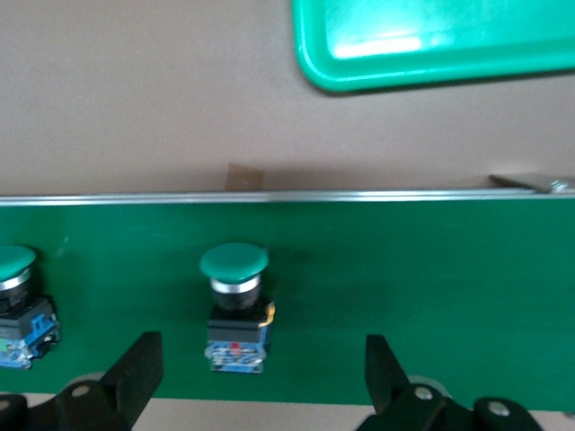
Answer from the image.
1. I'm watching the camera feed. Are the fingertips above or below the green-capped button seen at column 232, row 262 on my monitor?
below
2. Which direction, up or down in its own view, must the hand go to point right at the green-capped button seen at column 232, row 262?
up
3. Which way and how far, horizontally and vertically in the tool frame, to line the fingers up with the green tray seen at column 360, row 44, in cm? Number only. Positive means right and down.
[6.2, -17.2]
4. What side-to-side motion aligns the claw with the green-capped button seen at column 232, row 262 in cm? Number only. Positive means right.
-2.2
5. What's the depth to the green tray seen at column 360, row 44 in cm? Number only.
24.6
